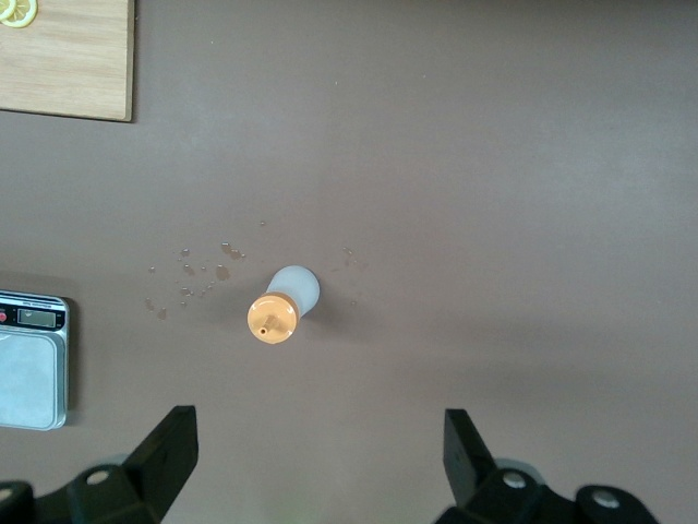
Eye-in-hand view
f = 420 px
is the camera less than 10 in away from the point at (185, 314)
no

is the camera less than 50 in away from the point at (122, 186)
yes

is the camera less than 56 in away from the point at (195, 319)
yes

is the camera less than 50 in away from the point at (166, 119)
yes

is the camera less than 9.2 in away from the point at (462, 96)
no

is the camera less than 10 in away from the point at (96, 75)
no

